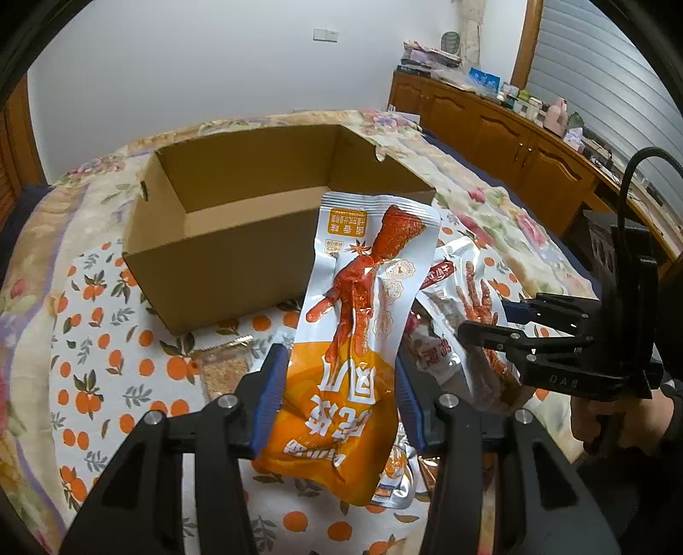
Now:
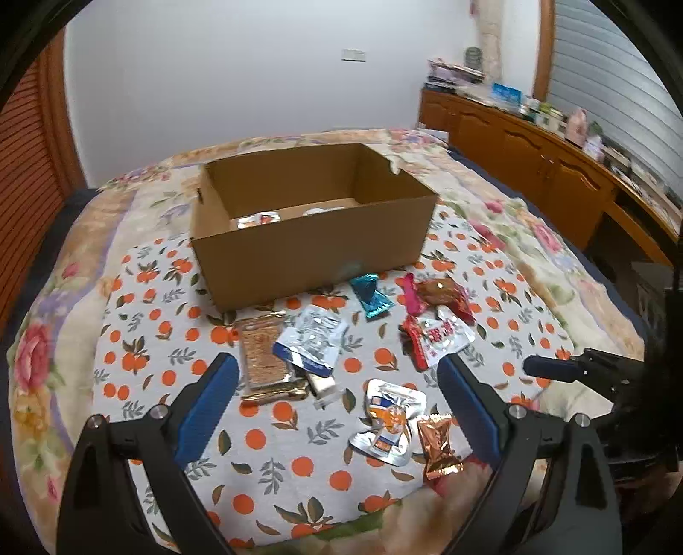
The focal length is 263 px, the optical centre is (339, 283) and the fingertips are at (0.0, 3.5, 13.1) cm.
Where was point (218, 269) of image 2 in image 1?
[164, 287]
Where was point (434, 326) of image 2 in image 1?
[430, 345]
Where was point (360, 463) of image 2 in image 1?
[359, 512]
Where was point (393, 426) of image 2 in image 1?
[394, 471]
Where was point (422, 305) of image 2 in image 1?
[414, 319]
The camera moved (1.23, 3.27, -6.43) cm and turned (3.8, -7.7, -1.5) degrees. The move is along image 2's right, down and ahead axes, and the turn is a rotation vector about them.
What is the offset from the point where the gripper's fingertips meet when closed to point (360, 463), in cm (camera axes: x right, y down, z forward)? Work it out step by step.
Match in image 1: (359, 512)
Lens distortion: too large to triangulate
Depth ≈ 20.7 cm
Right of the camera ≈ 2.0 cm
Down from the camera ≈ 17.2 cm
Offset = (right, down, depth) - fingertips = (2.0, 17.2, 20.7) - (0.0, 3.5, 13.1) = (2.0, 13.7, 7.6) cm
Is that point where the fingertips would close? no
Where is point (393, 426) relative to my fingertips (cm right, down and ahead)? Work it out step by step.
Match in image 1: (394, 471)
Lens distortion: too large to triangulate
Depth ≈ 22.1 cm
Right of the camera ≈ 5.2 cm
Down from the camera ≈ 13.7 cm
Offset = (right, down, depth) - fingertips = (5.2, 13.7, 22.1) - (0.0, 3.5, 13.1) = (5.2, 10.2, 9.0) cm
Is that point where the fingertips would close? no
